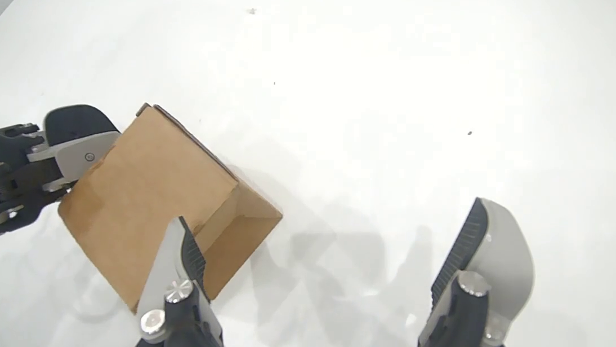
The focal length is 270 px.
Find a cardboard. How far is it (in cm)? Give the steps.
Pixel: (157, 173)
Edge pixels: (108, 281), (217, 158)
Span in the image = sqrt((217 - 108)^2 + (281 - 158)^2) = 164 px
Actual span: about 8.8 cm
Distance from the camera = focal length * actual span / span in the image = 270 * 8.8 / 164 = 14.5 cm
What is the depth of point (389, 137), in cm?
21.5
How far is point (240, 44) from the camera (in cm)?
27.4
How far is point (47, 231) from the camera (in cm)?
23.8
